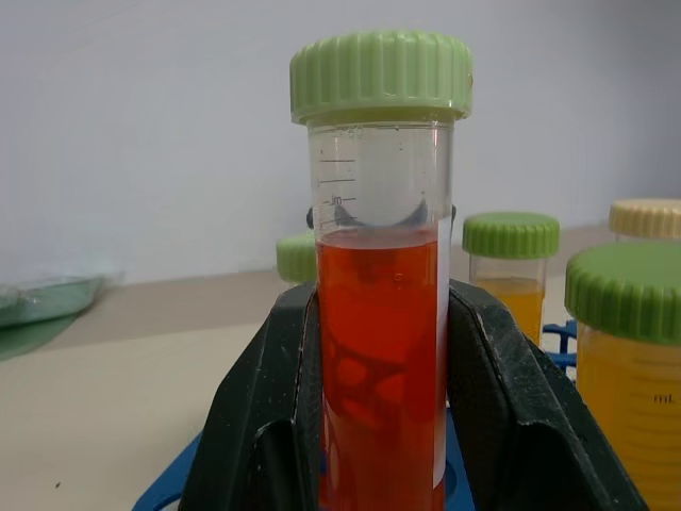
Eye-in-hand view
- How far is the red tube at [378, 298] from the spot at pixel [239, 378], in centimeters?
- I'd say 2.7 centimeters.
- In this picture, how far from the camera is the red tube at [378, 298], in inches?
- The red tube at [378, 298] sits about 2.9 inches away.
